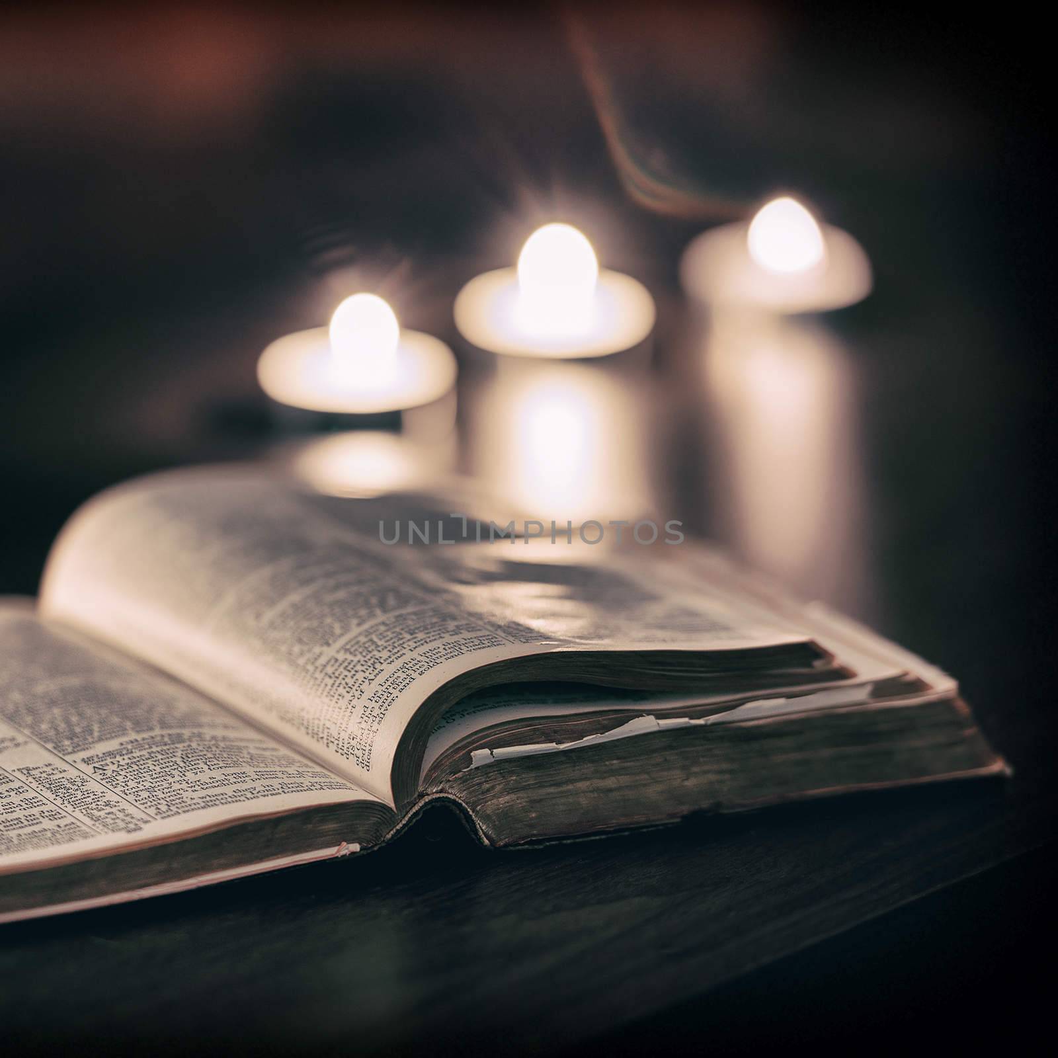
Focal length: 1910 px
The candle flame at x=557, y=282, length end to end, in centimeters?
2.3 cm.

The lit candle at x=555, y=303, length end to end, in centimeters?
4.2 cm.

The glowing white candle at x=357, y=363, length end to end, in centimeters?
3.8 cm.

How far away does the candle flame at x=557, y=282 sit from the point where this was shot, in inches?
15.3 in.

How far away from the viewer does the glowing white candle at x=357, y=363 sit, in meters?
0.370 m.

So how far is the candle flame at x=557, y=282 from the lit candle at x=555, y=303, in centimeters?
1.4 cm.

